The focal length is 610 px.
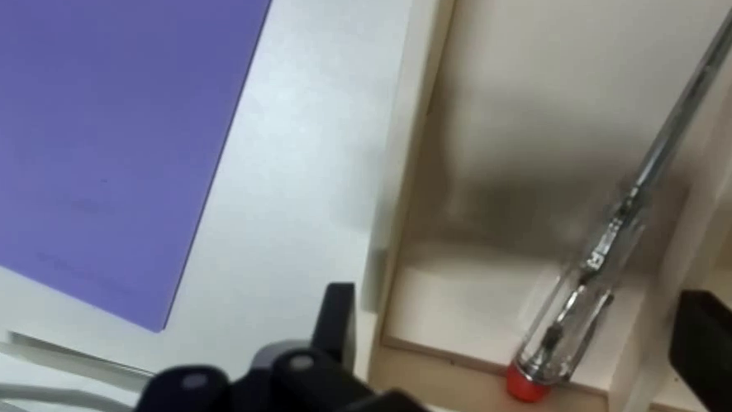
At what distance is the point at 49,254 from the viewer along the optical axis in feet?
0.73

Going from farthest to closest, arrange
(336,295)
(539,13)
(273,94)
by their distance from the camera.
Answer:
1. (273,94)
2. (539,13)
3. (336,295)

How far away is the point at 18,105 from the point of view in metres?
0.20

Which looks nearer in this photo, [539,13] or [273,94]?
[539,13]

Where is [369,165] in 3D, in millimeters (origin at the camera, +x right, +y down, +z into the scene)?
(1, -12, 192)

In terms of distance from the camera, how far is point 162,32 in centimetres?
18.9

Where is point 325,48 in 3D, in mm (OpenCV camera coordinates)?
(-11, -46, 182)

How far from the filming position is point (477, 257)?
0.638ft

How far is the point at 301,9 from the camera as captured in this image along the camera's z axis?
18.0cm

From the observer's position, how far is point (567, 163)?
7.06 inches

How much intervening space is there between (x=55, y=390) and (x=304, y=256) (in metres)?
0.12

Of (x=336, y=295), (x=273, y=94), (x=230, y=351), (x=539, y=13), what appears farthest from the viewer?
(x=230, y=351)

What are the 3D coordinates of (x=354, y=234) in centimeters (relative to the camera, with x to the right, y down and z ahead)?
(-0.4, 1.0, 20.1)

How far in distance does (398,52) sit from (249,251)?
8.4cm

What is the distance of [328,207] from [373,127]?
0.03 m

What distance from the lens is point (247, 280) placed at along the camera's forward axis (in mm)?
214

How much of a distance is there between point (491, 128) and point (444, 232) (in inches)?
1.44

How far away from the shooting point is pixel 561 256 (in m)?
0.19

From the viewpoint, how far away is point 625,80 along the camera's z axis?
0.557ft

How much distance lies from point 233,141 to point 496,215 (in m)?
0.09

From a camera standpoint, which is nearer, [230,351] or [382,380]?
[382,380]

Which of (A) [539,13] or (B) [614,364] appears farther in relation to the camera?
(B) [614,364]

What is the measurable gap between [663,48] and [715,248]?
0.193 ft
